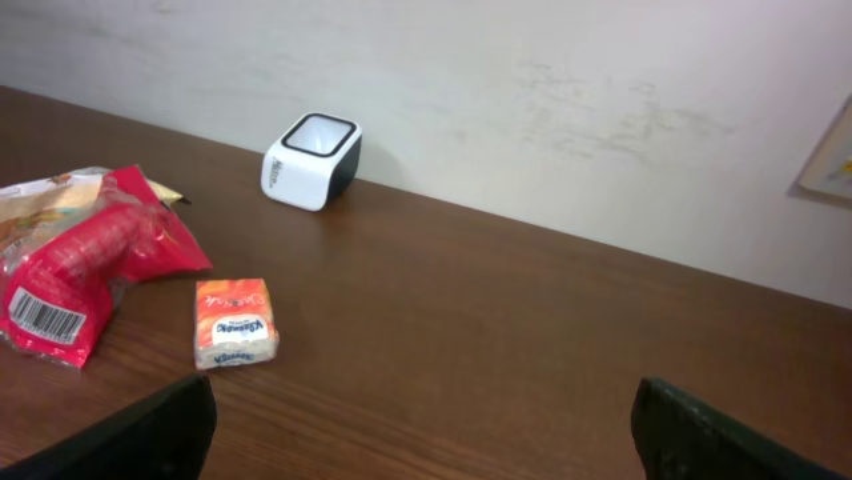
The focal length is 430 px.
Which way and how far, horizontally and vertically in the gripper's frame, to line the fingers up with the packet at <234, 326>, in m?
left 0.133, then down 0.110
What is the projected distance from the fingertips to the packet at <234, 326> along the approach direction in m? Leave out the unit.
0.177
